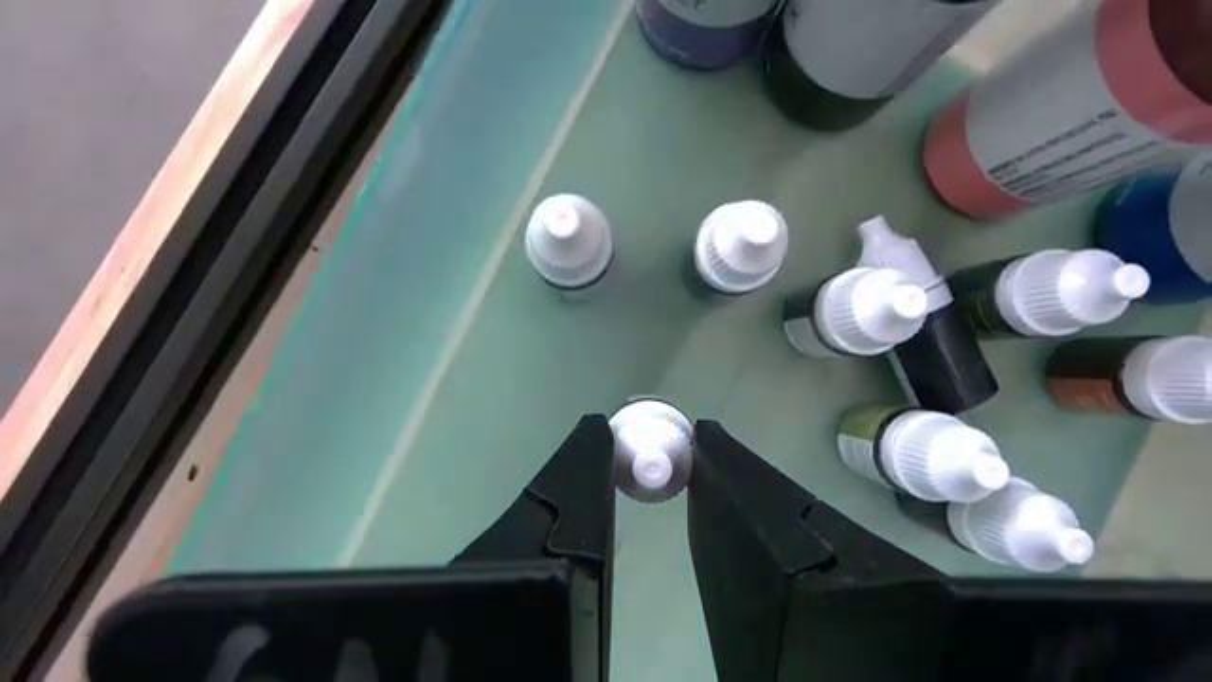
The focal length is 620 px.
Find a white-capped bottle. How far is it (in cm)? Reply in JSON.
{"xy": [856, 315], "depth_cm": 11.9}
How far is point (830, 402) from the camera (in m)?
0.155
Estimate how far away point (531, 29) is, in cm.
16.0
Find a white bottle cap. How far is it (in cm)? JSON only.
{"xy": [743, 233], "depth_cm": 11.4}
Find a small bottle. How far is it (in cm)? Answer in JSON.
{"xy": [1125, 376], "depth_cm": 13.4}
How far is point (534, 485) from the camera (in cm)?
7.9
